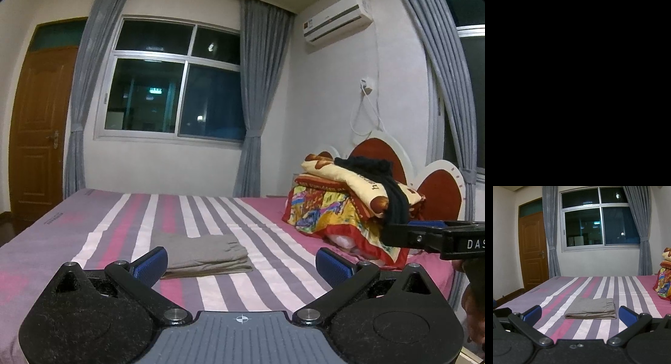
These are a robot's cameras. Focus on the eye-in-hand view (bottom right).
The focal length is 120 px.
[request] Guess how far pixel [586, 247] is from the lens.
[reply] 235 centimetres.
[request] Guess how far pixel [579, 335] is from the lens.
[reply] 51 centimetres.
[request] Guess how far the pants located at [591, 308] is from the lens.
[reply] 70 centimetres.
[request] Guess how far pixel [541, 324] is from the lens.
[reply] 61 centimetres.
[request] Guess how far pixel [663, 284] is from the lens.
[reply] 87 centimetres.
[request] Guess how far the bed located at [631, 288] is from the lens.
[reply] 109 centimetres.
[request] For this image, determine the depth of pixel [564, 189].
[reply] 214 centimetres.
[request] Is it more than 100 centimetres from the camera to pixel [514, 255]? (Y/N)
[reply] Y.
